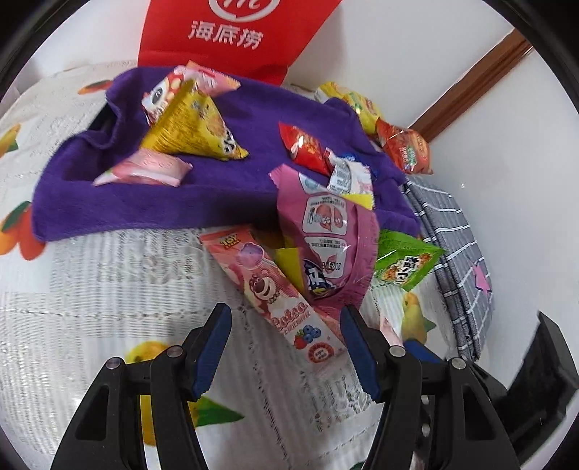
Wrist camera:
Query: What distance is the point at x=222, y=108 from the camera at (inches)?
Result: It's 8.5 inches away.
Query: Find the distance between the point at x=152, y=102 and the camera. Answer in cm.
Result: 13.6 centimetres.
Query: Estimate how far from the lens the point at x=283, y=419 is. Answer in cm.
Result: About 11.2 centimetres from the camera.
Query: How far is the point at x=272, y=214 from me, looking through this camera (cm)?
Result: 15.3 centimetres, roughly.
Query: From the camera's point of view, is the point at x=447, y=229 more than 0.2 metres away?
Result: Yes.
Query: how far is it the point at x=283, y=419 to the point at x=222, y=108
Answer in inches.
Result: Just about 12.0 inches.
